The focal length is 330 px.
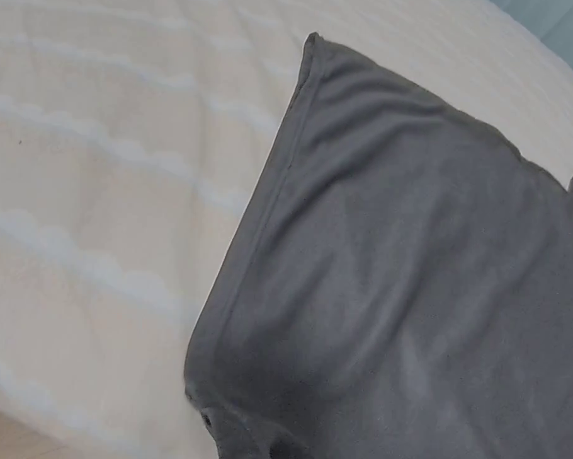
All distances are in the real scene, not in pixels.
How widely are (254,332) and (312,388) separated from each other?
0.043 m

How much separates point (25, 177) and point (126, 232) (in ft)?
0.257

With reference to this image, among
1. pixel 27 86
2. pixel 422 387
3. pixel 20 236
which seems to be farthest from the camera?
pixel 27 86

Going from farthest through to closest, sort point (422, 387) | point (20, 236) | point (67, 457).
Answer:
point (422, 387) → point (20, 236) → point (67, 457)

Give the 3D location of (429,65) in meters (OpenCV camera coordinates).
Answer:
(0.186, -0.216, 0.403)

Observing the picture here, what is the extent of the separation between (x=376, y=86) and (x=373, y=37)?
0.125 metres

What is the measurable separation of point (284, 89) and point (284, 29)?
0.353ft

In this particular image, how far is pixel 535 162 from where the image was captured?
0.390 meters

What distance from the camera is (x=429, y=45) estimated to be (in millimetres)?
444

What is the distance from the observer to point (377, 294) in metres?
0.194

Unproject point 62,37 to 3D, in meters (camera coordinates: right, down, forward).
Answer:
(-0.190, -0.183, 0.239)

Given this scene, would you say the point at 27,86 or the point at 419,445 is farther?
the point at 27,86

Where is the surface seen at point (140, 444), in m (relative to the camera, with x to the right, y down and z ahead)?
(-0.070, 0.102, 0.125)

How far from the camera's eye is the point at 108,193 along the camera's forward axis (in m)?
0.177

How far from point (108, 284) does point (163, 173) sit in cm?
7.8

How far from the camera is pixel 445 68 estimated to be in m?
0.419

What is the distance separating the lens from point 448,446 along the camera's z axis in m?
0.165

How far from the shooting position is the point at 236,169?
0.706ft

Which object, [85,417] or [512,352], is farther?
[512,352]

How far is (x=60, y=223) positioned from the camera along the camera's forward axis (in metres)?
0.158

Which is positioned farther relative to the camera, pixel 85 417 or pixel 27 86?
pixel 27 86

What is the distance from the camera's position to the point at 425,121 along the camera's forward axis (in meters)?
0.317

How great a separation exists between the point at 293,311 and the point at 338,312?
0.027 metres
